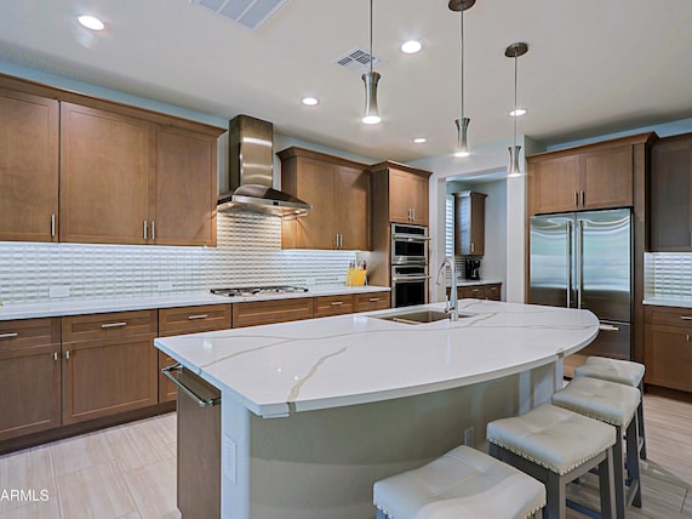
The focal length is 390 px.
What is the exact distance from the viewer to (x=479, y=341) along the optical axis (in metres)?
1.74

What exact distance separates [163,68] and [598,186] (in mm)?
4077

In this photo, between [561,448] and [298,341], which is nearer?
[561,448]

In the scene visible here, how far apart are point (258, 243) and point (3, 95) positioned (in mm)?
2302

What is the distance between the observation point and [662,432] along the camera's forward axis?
9.34 ft

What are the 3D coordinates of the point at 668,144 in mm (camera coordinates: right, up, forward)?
(3070, 1091, 3703)

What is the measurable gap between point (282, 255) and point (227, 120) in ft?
5.02

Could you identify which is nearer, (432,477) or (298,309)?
(432,477)

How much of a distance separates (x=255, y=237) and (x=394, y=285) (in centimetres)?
178

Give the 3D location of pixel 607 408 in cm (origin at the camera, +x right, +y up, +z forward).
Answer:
(119, -68, 178)

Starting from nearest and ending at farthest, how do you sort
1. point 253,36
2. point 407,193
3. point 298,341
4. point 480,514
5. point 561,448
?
point 480,514 < point 561,448 < point 298,341 < point 253,36 < point 407,193

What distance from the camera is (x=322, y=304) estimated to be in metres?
4.08

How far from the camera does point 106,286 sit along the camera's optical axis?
3.30 m

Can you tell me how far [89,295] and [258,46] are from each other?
2353 millimetres

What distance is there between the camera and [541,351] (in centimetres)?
155

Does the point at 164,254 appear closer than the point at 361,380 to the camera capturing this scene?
No

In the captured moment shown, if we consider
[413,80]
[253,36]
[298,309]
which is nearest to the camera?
[253,36]

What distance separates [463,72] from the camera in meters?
2.92

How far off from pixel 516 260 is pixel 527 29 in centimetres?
269

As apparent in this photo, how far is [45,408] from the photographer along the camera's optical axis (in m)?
2.61

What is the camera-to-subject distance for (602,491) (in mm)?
1558

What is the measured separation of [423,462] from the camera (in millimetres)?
1772

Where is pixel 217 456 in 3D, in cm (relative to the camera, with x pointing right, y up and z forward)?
(-47, -72, 145)
